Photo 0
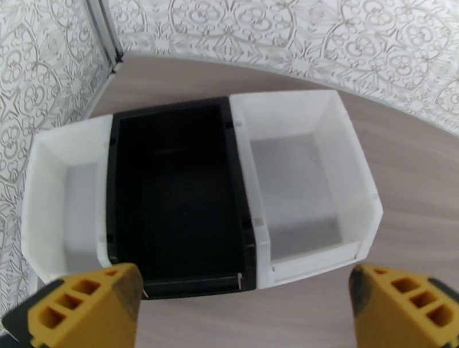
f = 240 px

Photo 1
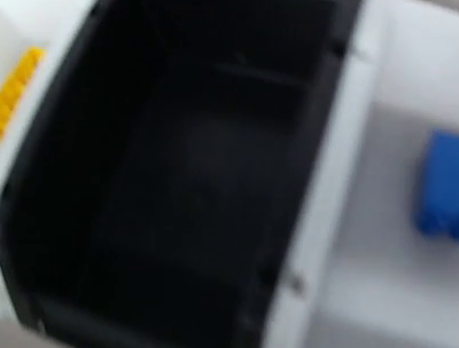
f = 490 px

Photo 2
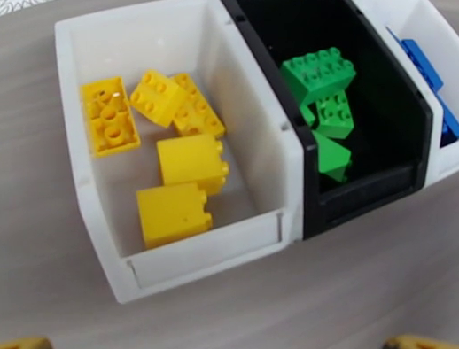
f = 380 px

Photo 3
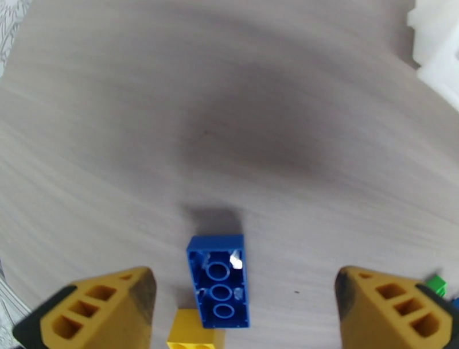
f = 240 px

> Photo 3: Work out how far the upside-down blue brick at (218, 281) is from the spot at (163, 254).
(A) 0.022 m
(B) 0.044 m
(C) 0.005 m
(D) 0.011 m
(B) 0.044 m
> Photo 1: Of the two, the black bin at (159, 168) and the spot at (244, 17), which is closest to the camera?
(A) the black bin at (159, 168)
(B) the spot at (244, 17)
(B) the spot at (244, 17)
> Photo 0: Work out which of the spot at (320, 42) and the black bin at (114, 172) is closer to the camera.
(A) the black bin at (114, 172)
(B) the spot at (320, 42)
(A) the black bin at (114, 172)
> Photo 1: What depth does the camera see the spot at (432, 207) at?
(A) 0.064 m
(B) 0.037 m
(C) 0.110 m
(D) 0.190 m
(D) 0.190 m
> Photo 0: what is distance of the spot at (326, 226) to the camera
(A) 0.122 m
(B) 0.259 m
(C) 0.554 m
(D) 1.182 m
(B) 0.259 m
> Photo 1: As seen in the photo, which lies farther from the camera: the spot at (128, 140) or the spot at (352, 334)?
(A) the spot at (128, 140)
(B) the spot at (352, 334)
(A) the spot at (128, 140)
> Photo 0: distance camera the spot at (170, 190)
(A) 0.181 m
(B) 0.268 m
(B) 0.268 m
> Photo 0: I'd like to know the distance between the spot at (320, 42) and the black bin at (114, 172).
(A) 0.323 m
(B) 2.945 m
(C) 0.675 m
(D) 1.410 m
(A) 0.323 m
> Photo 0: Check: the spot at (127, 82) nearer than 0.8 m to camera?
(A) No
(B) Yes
(B) Yes
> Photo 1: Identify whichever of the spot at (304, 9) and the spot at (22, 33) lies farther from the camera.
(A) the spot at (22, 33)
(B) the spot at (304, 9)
(A) the spot at (22, 33)
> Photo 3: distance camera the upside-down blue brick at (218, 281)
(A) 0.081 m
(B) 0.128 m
(B) 0.128 m
